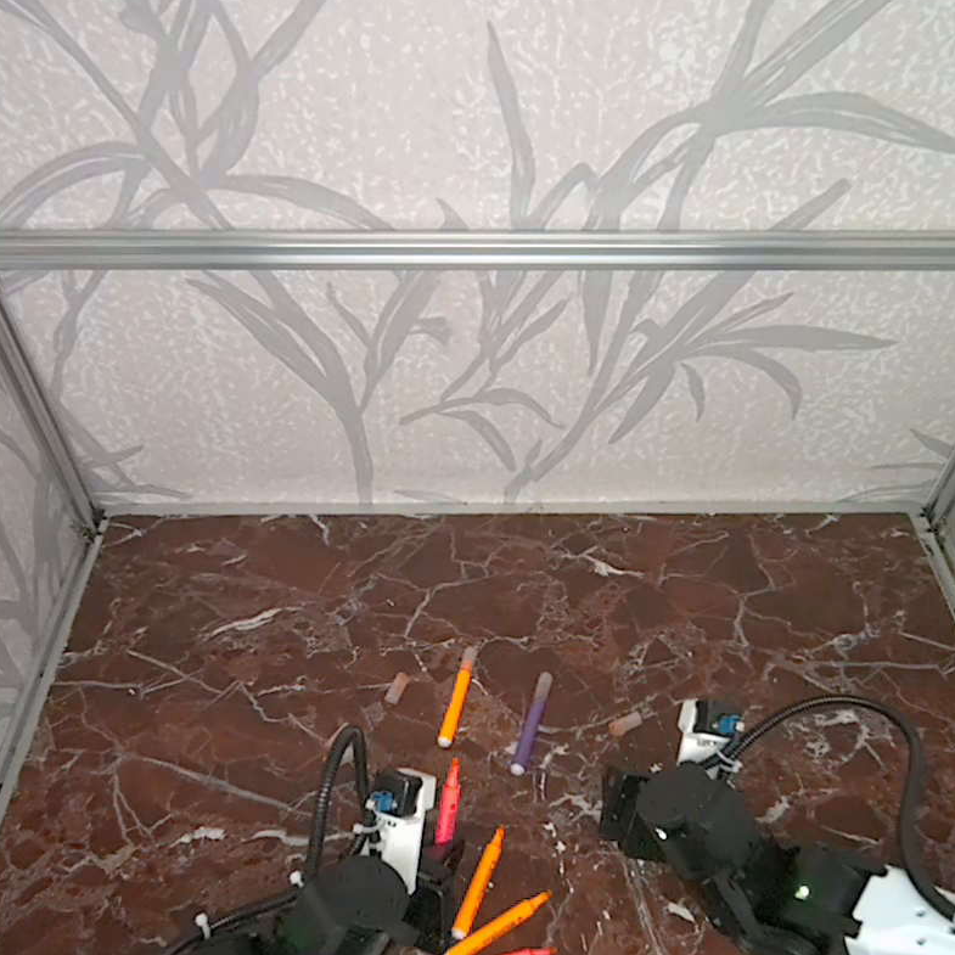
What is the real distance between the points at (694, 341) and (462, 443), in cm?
32.2
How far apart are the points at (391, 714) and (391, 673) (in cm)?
5.2
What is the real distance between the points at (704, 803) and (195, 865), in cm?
55.6
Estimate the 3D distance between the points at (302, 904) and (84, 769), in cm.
50.1
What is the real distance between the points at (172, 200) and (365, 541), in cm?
47.1
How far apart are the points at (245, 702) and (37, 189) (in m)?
0.588
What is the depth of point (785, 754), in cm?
100.3
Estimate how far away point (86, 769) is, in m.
0.989
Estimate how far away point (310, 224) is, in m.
0.968
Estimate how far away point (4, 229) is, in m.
0.958
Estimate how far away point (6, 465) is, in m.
1.087
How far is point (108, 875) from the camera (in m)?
0.913
